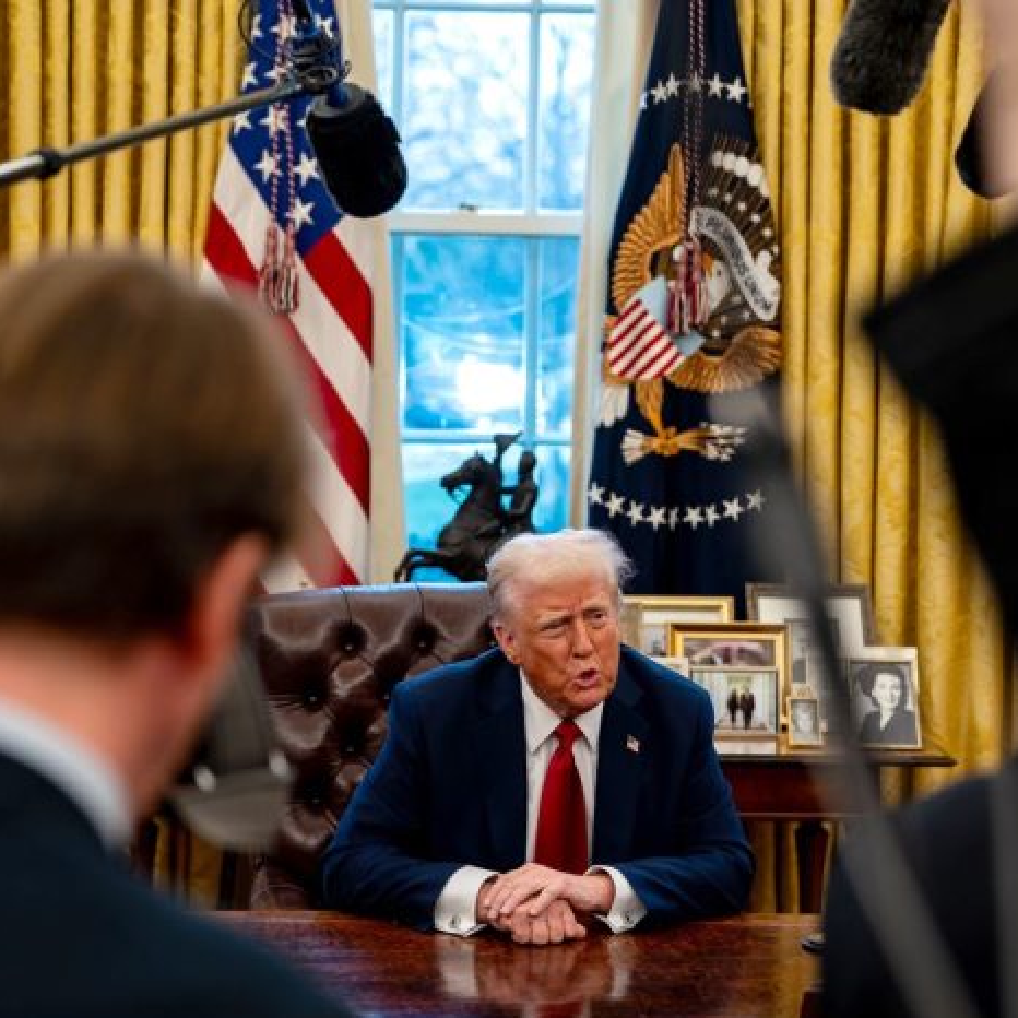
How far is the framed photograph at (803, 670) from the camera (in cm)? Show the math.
Edge pixels: (749, 617), (872, 617)
Actual span ≈ 28.7 cm
Span in the image = 872 − 749 = 123 px
Focal length ≈ 2100 px
Depth = focal length × actual span / span in the image = 2100 × 28.7 / 123 = 490.0 cm
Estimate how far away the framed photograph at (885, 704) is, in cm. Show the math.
Edge pixels: (882, 645), (888, 750)
Actual span ≈ 24.0 cm
Span in the image = √((888 − 882)² + (750 − 645)²) = 105 px
Depth = focal length × actual span / span in the image = 2100 × 24.0 / 105 = 480.0 cm
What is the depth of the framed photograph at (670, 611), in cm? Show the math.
Edge pixels: (621, 617), (734, 618)
Actual span ≈ 25.8 cm
Span in the image = √((734 − 621)² + (618 − 617)²) = 113 px
Depth = focal length × actual span / span in the image = 2100 × 25.8 / 113 = 479.5 cm
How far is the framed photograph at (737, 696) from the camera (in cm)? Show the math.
Edge pixels: (729, 622), (729, 755)
Actual span ≈ 29.5 cm
Span in the image = 755 − 622 = 133 px
Depth = focal length × actual span / span in the image = 2100 × 29.5 / 133 = 465.8 cm
